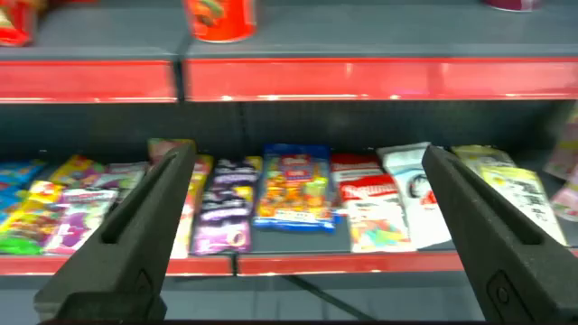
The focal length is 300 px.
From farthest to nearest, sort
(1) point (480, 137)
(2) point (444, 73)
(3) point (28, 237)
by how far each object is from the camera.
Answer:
(1) point (480, 137), (3) point (28, 237), (2) point (444, 73)

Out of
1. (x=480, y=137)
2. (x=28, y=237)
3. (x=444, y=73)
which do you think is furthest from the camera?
(x=480, y=137)

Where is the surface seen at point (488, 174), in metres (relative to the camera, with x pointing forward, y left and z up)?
(0.689, -0.464, -0.013)

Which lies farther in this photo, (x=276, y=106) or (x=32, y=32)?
(x=276, y=106)

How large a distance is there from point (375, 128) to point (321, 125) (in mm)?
134

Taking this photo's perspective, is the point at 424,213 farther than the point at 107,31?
Yes

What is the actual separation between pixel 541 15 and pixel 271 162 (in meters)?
0.513

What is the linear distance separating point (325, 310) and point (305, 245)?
39.9 centimetres

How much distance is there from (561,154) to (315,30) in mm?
723

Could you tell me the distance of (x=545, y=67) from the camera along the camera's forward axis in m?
0.286

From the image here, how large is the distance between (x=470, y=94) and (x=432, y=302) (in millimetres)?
808

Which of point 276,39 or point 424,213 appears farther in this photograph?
point 424,213

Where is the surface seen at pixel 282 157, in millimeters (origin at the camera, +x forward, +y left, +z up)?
(708, 15, 27)

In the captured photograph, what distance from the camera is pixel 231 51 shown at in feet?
0.936

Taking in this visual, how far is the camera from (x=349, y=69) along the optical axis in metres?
0.281

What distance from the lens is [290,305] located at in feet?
2.903

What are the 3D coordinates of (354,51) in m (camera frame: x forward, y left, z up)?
(0.285, -0.063, 0.113)

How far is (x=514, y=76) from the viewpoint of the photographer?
0.288 m

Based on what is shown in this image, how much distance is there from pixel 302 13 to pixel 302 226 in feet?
1.265

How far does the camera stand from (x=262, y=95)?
28.8cm

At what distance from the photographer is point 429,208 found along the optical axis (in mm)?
619

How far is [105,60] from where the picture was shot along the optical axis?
0.940 feet

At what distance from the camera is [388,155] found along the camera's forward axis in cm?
68.1
